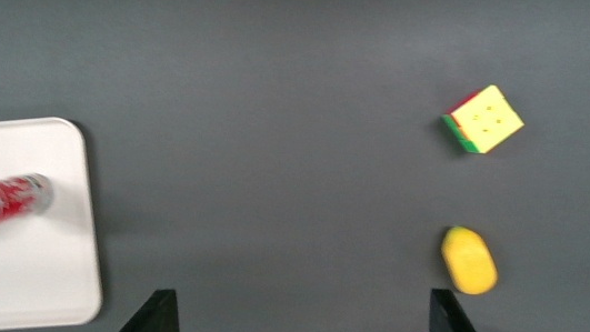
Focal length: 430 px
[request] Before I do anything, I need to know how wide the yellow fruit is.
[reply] 4.9 cm
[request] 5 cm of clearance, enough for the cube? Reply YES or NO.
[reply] NO
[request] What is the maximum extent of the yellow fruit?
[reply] 7.5 cm
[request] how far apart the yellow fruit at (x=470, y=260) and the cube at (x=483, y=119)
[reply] 15.0 cm
